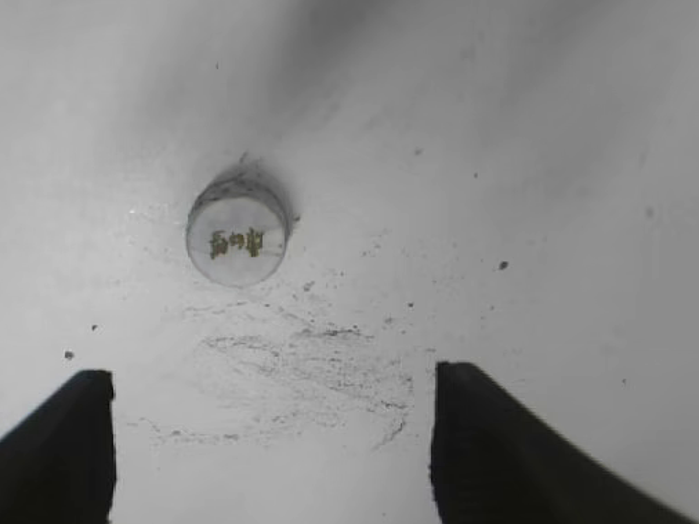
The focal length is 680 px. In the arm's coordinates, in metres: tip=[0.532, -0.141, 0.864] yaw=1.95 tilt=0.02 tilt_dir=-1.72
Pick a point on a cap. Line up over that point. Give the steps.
Cap: pixel (238, 239)
Going straight down, the gripper lands at: (278, 253)
Offset right in the picture ~ -0.011 m
Offset up in the picture ~ 0.004 m
Picture right, in the arm's axes = (cos(yaw), sin(yaw)) = (cos(1.95), sin(1.95)) = (-0.370, 0.929)
Picture up, in the arm's axes = (-sin(yaw), cos(yaw)) = (-0.929, -0.370)
Move = offset right * picture right + offset up * picture up = -0.011 * (-0.370, 0.929) + 0.004 * (-0.929, -0.370) = (0.000, -0.012) m
Target = tip + move = (0.532, -0.141) + (0.000, -0.012) = (0.532, -0.153) m
Distance to move = sqrt(0.000**2 + (-0.012)**2) = 0.012 m
Already lined up (within 0.02 m)? 0.012 < 0.02, so yes
